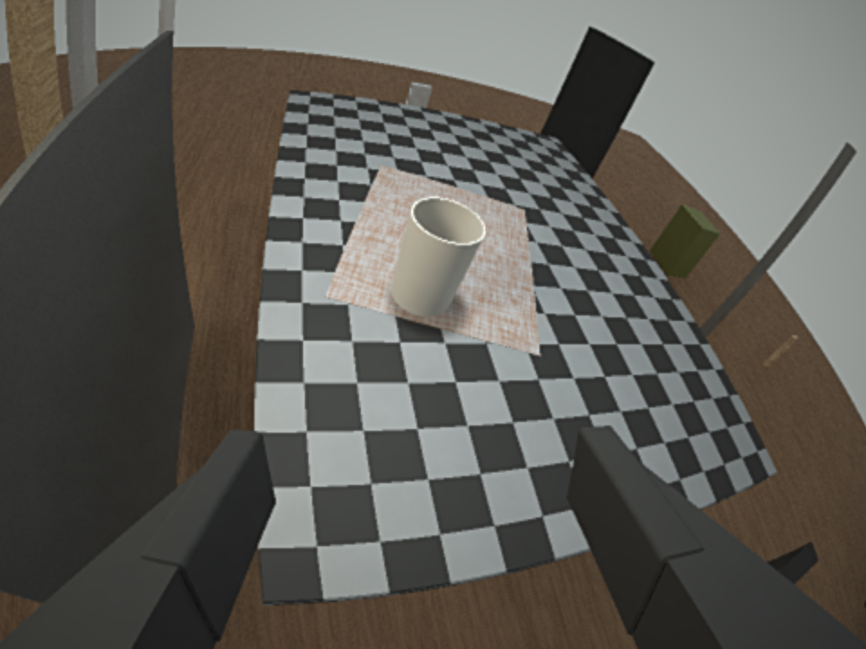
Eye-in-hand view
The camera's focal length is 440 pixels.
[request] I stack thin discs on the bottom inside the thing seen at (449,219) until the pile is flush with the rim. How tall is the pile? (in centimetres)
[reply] 12.0 centimeters.
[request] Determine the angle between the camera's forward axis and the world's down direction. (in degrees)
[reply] 45 degrees.
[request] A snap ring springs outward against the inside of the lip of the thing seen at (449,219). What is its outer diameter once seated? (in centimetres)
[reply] 8.5 centimeters.
